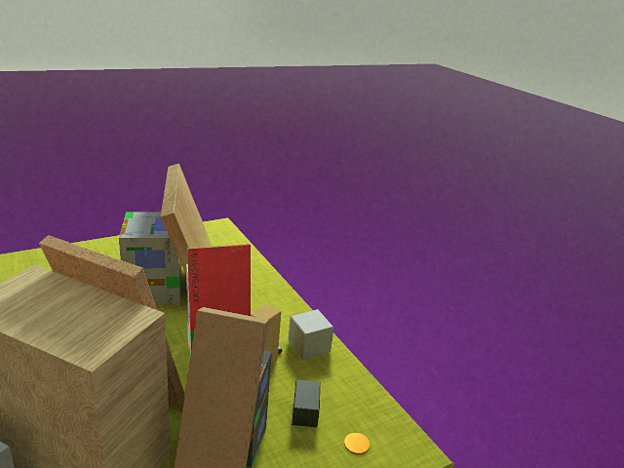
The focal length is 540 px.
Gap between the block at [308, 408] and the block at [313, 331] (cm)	5.8
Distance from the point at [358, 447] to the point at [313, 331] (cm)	14.2
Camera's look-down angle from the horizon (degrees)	28
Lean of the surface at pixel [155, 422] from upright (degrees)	0
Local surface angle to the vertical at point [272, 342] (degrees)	0
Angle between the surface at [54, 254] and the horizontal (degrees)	75
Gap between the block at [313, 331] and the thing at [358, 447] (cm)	11.7
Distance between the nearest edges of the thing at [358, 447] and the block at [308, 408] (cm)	3.0
